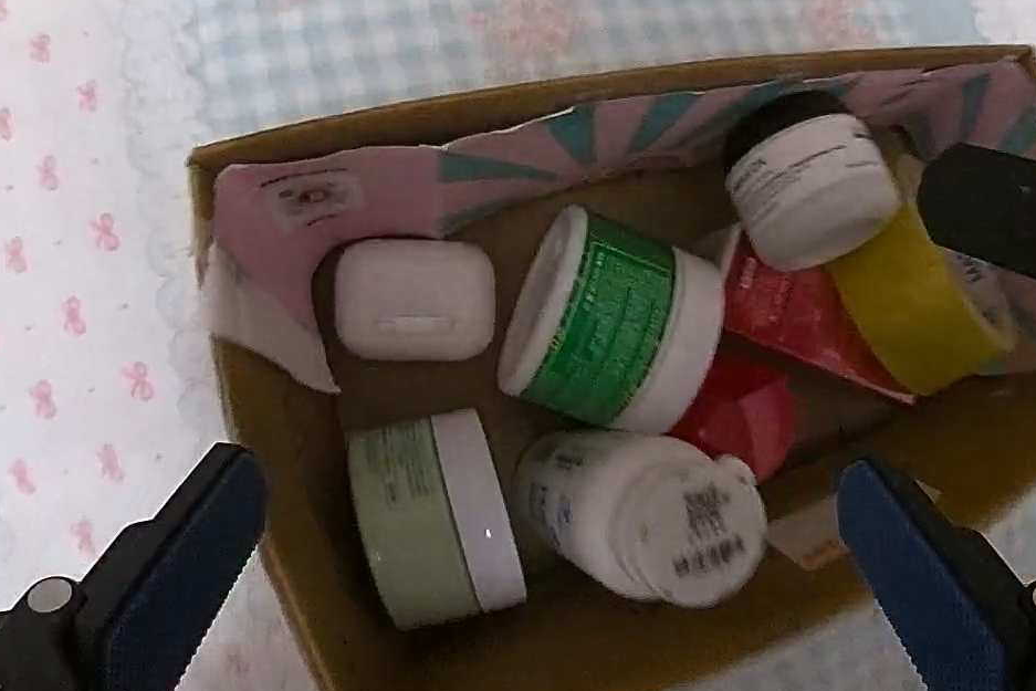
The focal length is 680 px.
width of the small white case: 6 centimeters
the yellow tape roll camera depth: 24 centimeters
